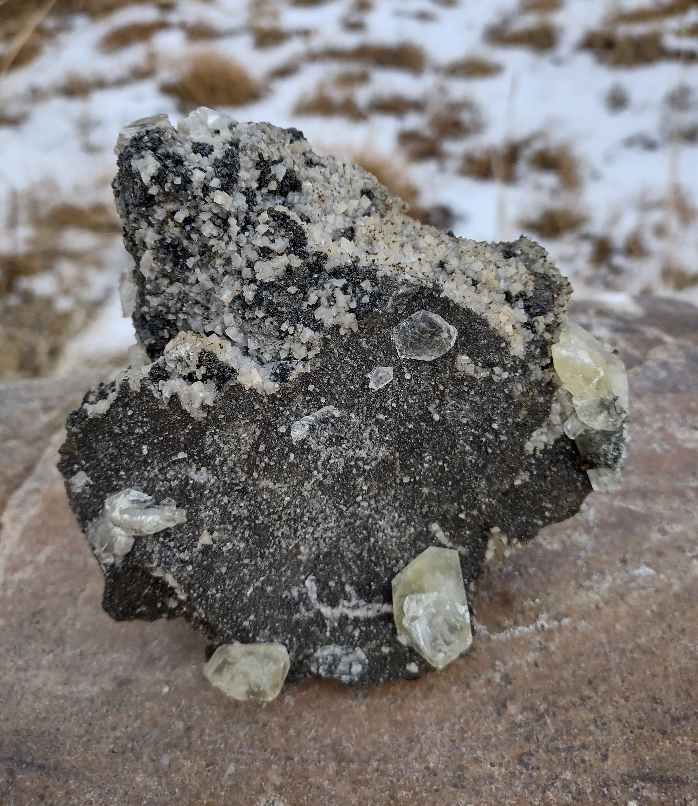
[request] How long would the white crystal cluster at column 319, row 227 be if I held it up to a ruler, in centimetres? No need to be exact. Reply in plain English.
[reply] The longest visible dimension of the white crystal cluster at column 319, row 227 is 9 centimetres.
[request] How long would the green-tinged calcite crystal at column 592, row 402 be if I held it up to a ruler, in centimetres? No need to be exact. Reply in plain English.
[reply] The longest visible dimension of the green-tinged calcite crystal at column 592, row 402 is 4 centimetres.
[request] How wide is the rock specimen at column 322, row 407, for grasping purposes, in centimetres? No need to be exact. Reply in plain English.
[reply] The real width of the rock specimen at column 322, row 407 is roughly 11 centimetres.
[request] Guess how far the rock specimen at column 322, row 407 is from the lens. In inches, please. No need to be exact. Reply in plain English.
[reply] Looking through the camera, the rock specimen at column 322, row 407 is about 8 inches away.
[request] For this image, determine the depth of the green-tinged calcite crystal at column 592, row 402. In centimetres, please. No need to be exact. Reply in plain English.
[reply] The depth of the green-tinged calcite crystal at column 592, row 402 is 21 centimetres.
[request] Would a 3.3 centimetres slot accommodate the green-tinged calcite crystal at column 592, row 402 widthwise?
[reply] yes
